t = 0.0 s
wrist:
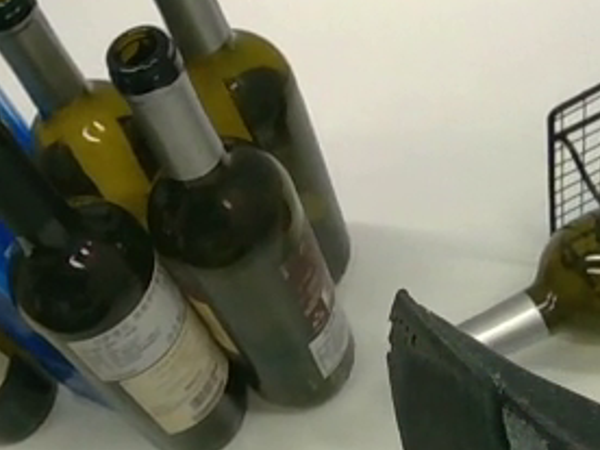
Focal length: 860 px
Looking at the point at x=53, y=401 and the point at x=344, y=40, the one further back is the point at x=344, y=40.
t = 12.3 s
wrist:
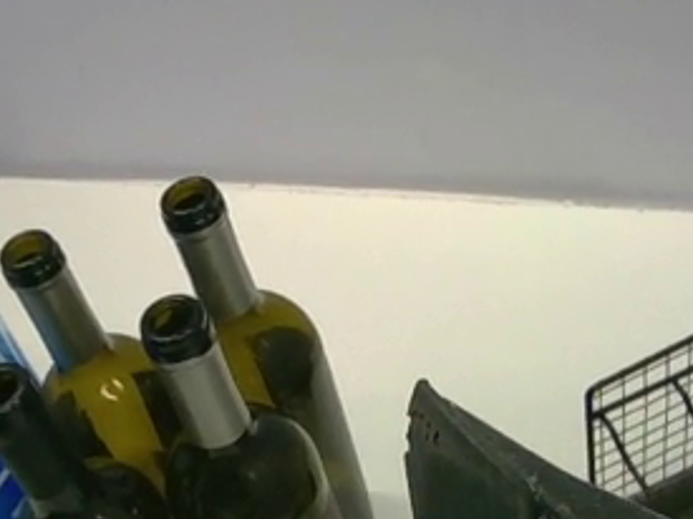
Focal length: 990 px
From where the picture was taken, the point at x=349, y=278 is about 80.3 centimeters away.
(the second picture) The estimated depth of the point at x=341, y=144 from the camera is 84.9 centimeters.
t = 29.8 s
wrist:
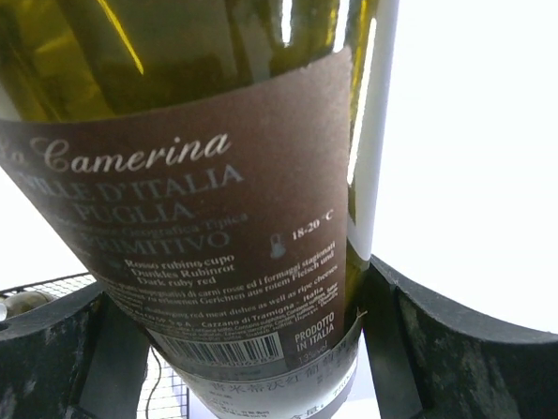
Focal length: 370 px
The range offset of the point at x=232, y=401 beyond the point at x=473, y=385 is 4.9 centimeters.
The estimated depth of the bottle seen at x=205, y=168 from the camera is 4.9 centimeters.
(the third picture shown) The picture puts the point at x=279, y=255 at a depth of 6.5 centimeters.
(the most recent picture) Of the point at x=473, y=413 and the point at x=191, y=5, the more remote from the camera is the point at x=473, y=413.
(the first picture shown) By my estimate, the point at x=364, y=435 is 52.8 centimeters from the camera.
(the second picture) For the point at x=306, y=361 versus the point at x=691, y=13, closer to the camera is the point at x=306, y=361.
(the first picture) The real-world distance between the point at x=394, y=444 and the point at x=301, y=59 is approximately 33.8 centimeters.
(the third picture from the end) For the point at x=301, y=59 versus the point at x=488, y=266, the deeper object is the point at x=301, y=59.
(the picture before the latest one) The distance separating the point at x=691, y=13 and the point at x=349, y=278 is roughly 30.2 centimeters.
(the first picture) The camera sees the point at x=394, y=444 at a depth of 52.1 centimeters.
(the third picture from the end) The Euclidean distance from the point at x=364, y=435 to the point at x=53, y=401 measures 21.7 centimeters.
